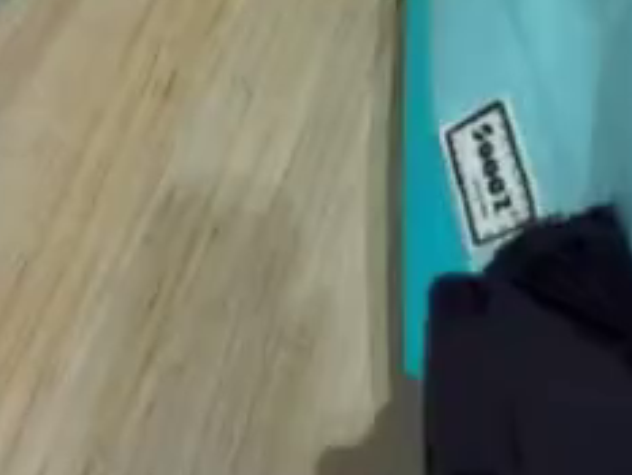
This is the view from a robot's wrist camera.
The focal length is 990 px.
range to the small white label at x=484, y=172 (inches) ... 9
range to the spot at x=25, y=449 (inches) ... 9
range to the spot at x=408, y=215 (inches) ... 10
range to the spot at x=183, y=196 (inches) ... 11
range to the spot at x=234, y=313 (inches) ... 10
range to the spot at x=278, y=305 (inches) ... 10
